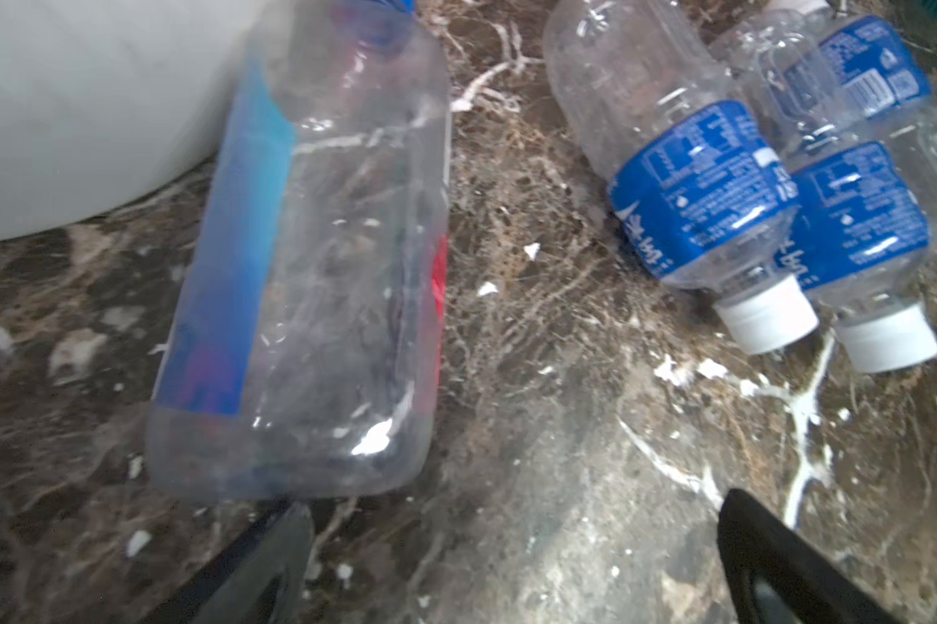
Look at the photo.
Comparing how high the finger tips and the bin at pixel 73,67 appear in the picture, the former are lower.
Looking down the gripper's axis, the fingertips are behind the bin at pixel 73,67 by 5.4 cm.
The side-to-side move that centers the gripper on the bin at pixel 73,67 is 10.8 cm to the left.
